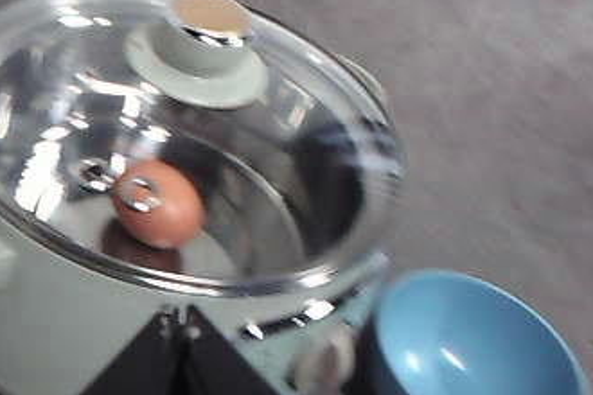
Along the tool axis, the brown egg @ column 159, row 207 sits beyond the tool tip by eleven inches.
The left/right gap between the gripper fingers and the lid @ column 83, row 81 measures two inches to the left.
Compared with the jaws, the brown egg @ column 159, row 207 is off to the left.
